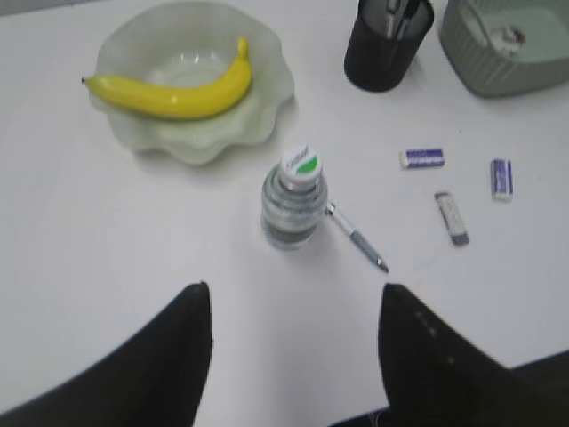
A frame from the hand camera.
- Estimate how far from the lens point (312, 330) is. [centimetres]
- 44.1 centimeters
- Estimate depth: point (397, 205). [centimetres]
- 49.2 centimeters
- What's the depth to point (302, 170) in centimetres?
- 31.9 centimeters
